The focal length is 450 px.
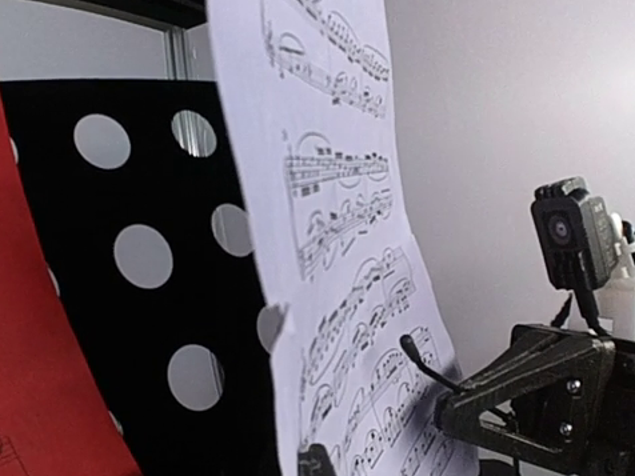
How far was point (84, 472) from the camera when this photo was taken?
94 mm

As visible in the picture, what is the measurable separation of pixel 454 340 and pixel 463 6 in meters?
0.48

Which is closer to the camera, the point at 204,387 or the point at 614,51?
the point at 204,387

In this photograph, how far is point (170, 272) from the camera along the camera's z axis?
0.459 feet

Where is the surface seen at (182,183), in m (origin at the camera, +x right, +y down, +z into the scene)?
(-0.049, -0.020, 0.156)

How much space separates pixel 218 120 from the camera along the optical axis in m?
0.18

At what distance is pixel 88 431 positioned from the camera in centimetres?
9.9

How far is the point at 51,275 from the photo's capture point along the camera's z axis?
107 millimetres

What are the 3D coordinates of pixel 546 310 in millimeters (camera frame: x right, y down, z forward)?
(324, 101, 575)

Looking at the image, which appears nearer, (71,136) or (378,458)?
(71,136)

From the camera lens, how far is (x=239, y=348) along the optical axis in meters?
0.15

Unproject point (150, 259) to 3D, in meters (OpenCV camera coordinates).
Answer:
(-0.053, 0.007, 0.136)

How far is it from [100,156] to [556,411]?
222mm

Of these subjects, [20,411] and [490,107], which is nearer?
[20,411]

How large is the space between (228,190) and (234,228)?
0.053 feet

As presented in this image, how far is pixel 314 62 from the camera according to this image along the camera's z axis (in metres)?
0.12

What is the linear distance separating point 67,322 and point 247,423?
2.75 inches

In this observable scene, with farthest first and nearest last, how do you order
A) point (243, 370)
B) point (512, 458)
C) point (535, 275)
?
point (535, 275) → point (512, 458) → point (243, 370)

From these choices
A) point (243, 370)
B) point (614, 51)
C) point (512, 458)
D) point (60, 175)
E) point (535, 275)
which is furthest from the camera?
point (535, 275)

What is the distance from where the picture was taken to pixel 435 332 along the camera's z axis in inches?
9.18

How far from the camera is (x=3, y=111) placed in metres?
0.11

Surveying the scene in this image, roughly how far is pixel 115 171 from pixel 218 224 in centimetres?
4.4

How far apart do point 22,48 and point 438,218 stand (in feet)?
1.96
